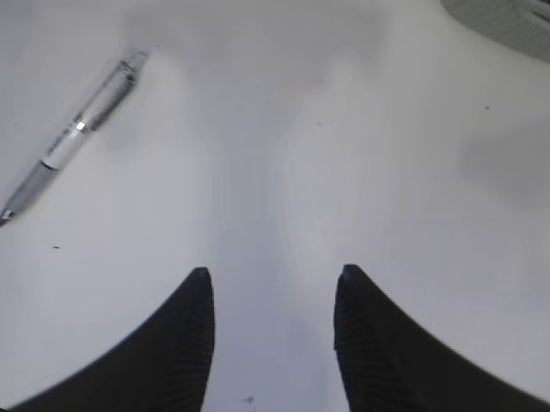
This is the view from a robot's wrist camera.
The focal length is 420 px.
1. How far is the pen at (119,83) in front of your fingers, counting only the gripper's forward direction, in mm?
Roughly 183 mm.
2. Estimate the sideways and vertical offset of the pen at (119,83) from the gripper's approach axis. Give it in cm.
Left 9.6 cm; up 2.2 cm.
